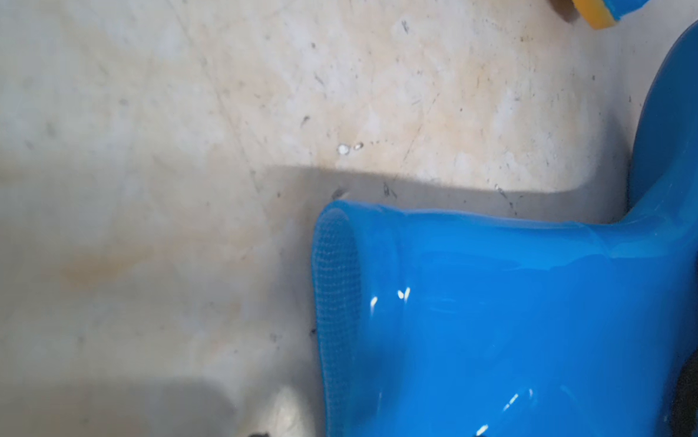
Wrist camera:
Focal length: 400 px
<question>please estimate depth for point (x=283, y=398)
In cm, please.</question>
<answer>11.0 cm</answer>
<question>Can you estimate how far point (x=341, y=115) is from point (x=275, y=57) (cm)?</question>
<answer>2.5 cm</answer>
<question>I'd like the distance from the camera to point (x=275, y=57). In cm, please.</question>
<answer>10.8 cm</answer>
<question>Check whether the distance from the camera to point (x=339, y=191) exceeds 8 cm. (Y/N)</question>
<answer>Y</answer>
